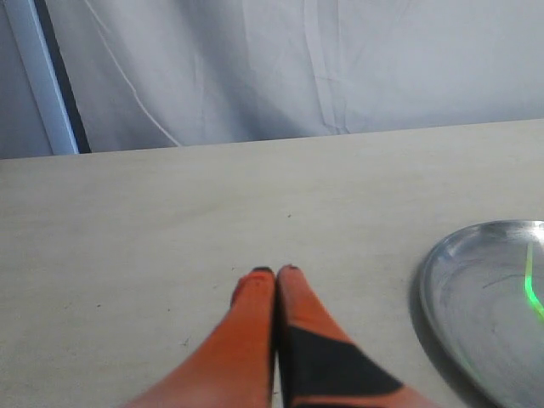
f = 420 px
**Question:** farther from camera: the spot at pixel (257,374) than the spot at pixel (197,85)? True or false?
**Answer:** false

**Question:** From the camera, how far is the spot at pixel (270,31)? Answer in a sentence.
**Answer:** It's about 634 mm away.

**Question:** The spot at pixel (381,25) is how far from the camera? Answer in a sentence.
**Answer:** I'd estimate 642 mm.

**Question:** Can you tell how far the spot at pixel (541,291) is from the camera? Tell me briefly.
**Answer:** About 366 mm from the camera.

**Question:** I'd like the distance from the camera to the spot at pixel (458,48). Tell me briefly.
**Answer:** Looks like 669 mm.

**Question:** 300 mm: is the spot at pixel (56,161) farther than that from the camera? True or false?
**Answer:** true

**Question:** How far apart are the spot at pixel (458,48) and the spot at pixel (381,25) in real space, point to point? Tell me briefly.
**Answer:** Around 135 mm.

